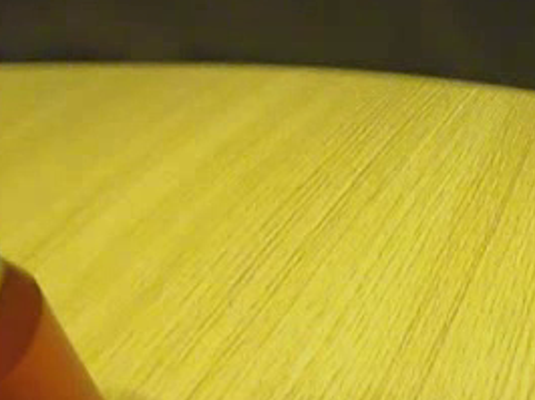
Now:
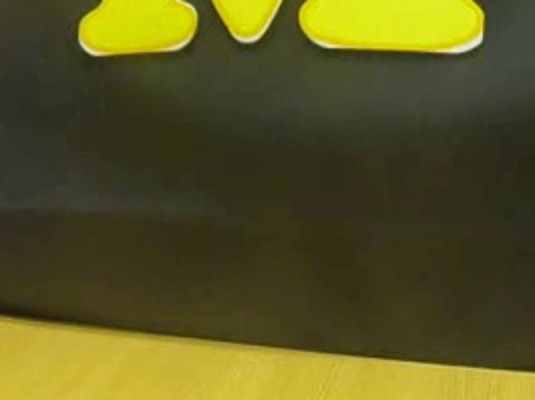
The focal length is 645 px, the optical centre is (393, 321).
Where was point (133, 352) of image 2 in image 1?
[299, 93]
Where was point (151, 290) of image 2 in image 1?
out of view
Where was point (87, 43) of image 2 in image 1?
out of view
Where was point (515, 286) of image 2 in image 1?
out of view
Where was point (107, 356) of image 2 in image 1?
[259, 98]
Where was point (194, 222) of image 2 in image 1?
out of view
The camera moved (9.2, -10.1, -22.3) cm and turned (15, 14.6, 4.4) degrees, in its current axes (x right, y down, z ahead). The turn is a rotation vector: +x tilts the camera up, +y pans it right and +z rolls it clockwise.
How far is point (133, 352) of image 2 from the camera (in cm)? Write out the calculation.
In image 1: (299, 93)
Lens distortion: too large to triangulate
Depth ≈ 66.8 cm
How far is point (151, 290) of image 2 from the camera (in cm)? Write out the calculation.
In image 1: out of view, so can't triangulate
Depth ≈ 64.3 cm
